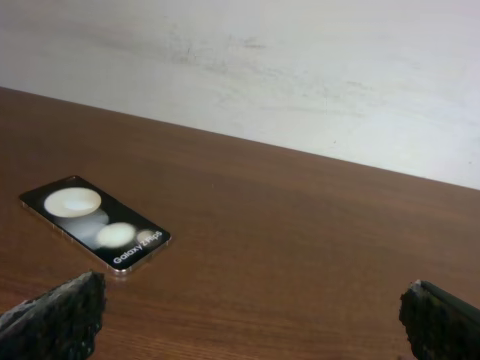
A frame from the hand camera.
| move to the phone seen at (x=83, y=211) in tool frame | Left by 19cm, then down by 11cm, then forward by 23cm. |
